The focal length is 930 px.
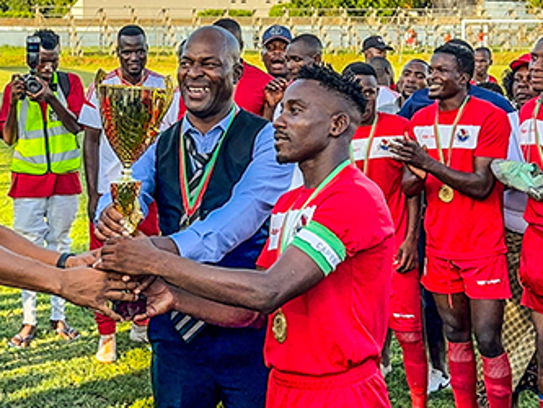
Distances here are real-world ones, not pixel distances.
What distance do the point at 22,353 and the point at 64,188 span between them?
4.66 ft

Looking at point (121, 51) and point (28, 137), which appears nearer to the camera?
point (121, 51)

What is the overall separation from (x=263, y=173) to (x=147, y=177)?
1.66 ft

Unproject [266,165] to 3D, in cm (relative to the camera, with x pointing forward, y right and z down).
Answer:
(343, -2, -14)

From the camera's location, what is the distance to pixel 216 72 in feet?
11.2

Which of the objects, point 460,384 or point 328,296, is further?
point 460,384

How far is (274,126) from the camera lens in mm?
3128

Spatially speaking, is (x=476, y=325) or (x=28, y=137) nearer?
(x=476, y=325)

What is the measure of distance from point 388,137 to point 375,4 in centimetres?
5775

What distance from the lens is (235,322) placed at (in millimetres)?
3248

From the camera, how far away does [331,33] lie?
190 feet

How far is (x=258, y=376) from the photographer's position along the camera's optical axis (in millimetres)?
3447

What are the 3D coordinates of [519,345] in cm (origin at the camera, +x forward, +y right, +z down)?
(651, 165, 95)

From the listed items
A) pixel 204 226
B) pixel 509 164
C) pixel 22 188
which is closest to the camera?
pixel 204 226

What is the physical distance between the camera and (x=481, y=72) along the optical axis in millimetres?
8760

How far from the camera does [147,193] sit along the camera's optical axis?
12.0ft

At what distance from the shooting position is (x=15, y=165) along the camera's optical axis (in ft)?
25.1

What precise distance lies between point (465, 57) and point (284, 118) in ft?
9.80

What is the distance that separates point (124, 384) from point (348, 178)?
13.6 ft

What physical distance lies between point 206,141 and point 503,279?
2695mm

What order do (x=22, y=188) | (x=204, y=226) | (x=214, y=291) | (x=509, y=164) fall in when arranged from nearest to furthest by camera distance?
(x=214, y=291) < (x=204, y=226) < (x=509, y=164) < (x=22, y=188)

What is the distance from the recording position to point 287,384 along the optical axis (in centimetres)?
301

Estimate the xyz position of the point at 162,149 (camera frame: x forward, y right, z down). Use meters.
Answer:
(3.60, -0.42, -0.21)
